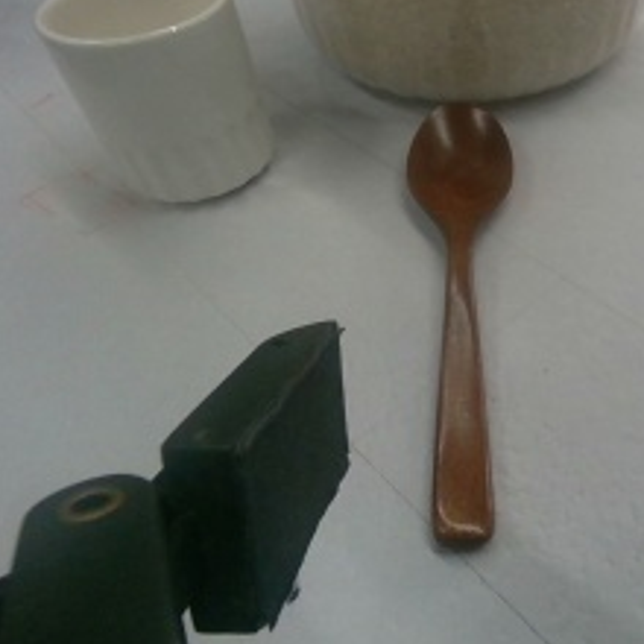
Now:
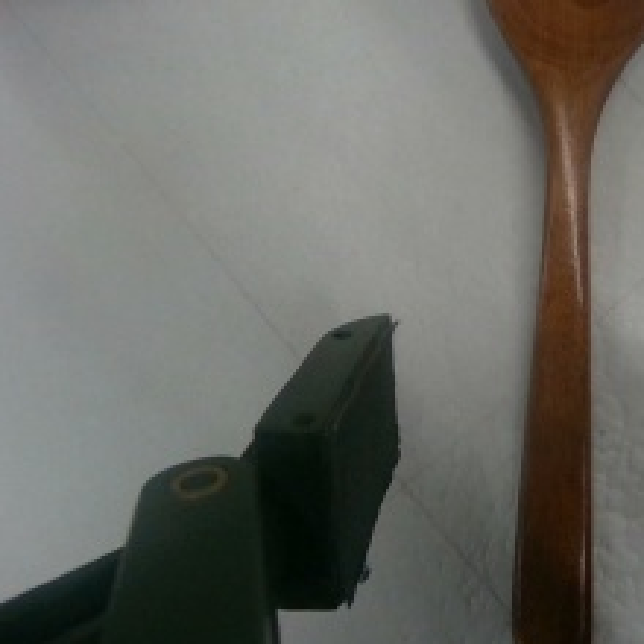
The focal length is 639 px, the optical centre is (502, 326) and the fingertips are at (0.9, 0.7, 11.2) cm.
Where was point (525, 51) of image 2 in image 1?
[432, 208]
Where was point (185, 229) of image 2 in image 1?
[217, 312]
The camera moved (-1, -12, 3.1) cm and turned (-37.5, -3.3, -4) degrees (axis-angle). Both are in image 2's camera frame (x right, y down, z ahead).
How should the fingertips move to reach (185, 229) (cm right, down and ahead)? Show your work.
Same point in image 1: (217, 312)
Lens distortion: small
Without the rotation = (217, 312) rotated by (37.5, 3.3, 4) degrees = (206, -206)
Disparity in y = -206 - 229 = -435 px
Pixels from centre = -206 - 326 = -532 px
Depth = (focal length * move down - pixels from centre * move ahead) / disparity = (639 * (-12) - (-532) * 3.1) / (-435) = (-7668 - (-1649.2)) / (-435) = -6018.8 / (-435) = 13.8 cm
Right of the camera = (x - centre x) * depth / focal length = (185 - 502) * 13.8 / 639 = -6.8 cm
Down from the camera = (y - centre y) * depth / focal length = (229 - 326) * 13.8 / 639 = -2.1 cm
From the fingertips = (right, down, depth) - fingertips = (-6.8, -2.1, 13.8) - (0.9, 0.7, 11.2) = (-7.7, -2.8, 2.6) cm
Would the fingertips close on that exact spot? no
